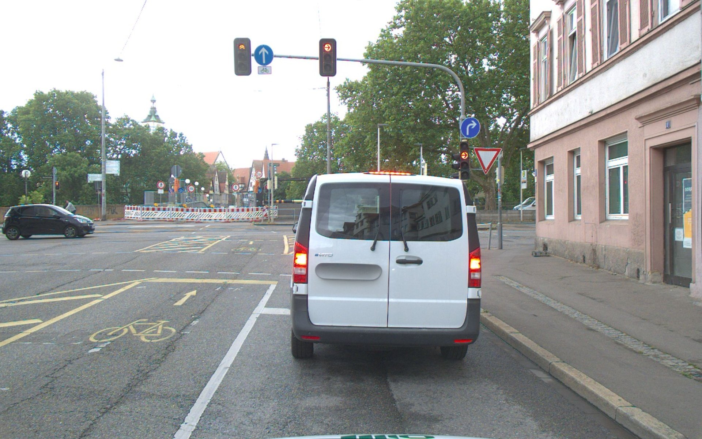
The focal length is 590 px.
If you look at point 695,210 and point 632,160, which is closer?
point 695,210

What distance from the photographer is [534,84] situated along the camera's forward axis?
1936 centimetres

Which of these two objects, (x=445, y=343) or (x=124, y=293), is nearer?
(x=445, y=343)

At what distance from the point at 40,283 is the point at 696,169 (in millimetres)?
12031

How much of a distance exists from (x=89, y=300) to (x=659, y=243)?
10.3 metres

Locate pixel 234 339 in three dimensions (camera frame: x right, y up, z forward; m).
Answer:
(-1.44, -1.39, 6.96)

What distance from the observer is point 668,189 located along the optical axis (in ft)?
37.4

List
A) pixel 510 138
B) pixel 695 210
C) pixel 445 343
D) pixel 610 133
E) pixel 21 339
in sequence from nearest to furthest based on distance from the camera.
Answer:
pixel 445 343
pixel 21 339
pixel 695 210
pixel 610 133
pixel 510 138

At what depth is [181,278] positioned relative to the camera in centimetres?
1231

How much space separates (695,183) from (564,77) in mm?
7121

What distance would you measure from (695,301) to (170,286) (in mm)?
9007

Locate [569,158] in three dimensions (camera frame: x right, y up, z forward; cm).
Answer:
(586, 151, 1631)

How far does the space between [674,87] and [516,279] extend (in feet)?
15.3

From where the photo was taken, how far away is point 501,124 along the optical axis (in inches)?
2014

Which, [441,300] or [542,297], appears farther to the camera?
[542,297]

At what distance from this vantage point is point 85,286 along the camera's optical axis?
432 inches

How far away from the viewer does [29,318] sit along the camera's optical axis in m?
7.96

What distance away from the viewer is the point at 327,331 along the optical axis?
534 centimetres

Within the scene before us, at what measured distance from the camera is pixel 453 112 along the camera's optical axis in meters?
45.6

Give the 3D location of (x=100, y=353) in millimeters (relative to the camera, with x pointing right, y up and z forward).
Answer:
(-2707, -1380, 6228)

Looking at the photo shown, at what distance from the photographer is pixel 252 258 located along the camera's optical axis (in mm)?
16338

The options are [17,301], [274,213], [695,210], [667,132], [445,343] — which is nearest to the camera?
[445,343]

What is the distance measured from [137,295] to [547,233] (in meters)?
12.6
